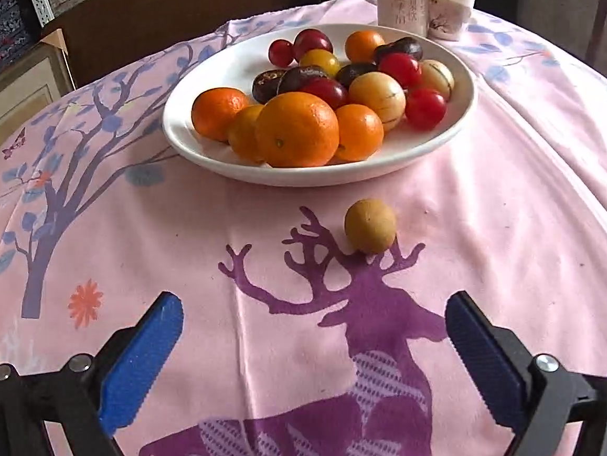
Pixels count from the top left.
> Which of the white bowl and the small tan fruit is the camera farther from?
That would be the white bowl.
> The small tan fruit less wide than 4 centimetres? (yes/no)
yes
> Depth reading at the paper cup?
Depth: 31.1 centimetres.
